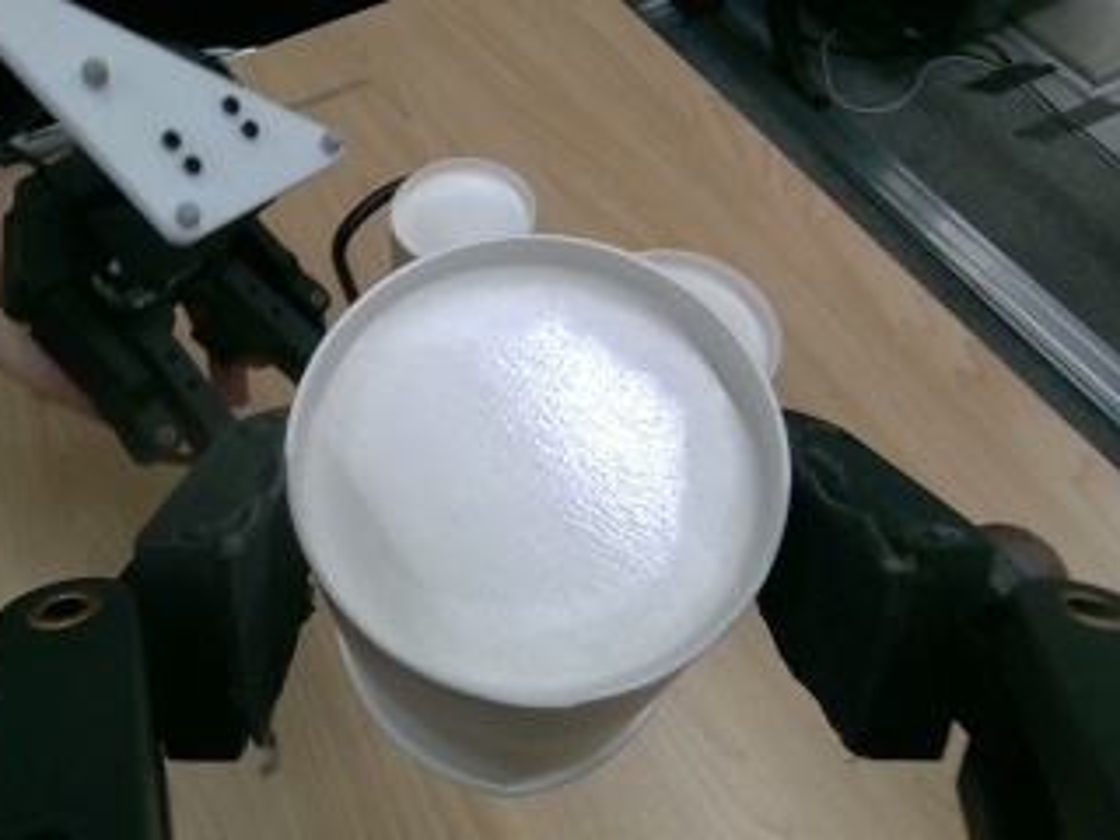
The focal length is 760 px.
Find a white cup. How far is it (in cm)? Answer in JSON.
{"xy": [463, 201], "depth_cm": 28.4}
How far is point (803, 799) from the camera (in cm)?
31.8
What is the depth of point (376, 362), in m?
0.091
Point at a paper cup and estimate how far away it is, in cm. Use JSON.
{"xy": [540, 460], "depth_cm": 8.6}
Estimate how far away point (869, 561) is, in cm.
7.1
